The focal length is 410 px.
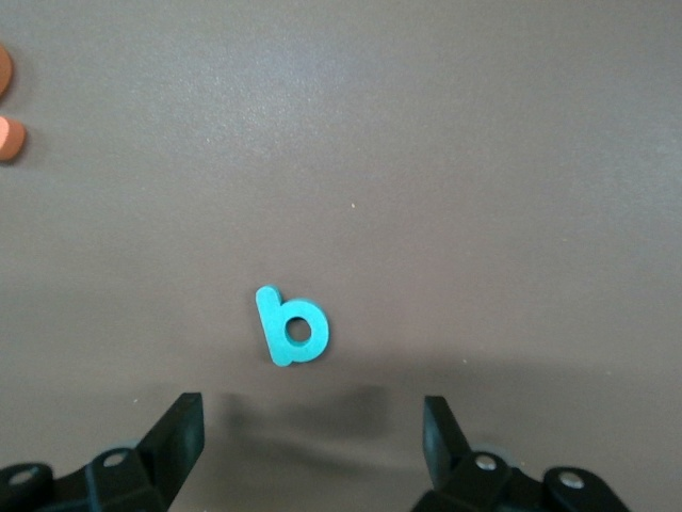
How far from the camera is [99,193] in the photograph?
168mm

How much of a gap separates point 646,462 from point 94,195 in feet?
0.827

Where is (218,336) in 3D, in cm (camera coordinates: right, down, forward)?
(-5.2, 3.3, 17.0)

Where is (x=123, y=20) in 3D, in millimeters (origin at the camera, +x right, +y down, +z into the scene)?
(-89, -95, 165)

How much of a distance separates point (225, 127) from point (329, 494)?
15.8 centimetres

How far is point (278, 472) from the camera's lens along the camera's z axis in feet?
0.566

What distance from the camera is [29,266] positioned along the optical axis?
17.0cm

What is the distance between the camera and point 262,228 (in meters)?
0.168

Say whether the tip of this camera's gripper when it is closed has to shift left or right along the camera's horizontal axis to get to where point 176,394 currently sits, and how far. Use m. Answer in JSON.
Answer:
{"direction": "left", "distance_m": 0.059}

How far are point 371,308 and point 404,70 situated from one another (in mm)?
96

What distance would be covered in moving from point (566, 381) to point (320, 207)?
0.123 metres

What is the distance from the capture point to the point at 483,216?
0.166 metres

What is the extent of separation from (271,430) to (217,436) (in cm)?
2.3

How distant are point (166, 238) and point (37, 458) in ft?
0.361

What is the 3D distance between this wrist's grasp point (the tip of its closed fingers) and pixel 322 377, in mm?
12

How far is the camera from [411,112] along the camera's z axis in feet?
0.540

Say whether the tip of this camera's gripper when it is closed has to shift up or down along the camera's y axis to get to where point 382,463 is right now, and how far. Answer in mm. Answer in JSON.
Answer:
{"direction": "down", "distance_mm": 26}

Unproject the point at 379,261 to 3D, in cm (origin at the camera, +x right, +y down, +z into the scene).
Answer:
(1.5, 0.2, 16.8)

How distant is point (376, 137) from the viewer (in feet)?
0.542

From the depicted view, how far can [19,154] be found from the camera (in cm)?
16.8

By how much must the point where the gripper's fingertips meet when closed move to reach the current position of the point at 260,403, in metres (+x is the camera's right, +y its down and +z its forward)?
(-0.024, 0.001, 0.007)

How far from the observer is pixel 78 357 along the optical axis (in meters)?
0.172
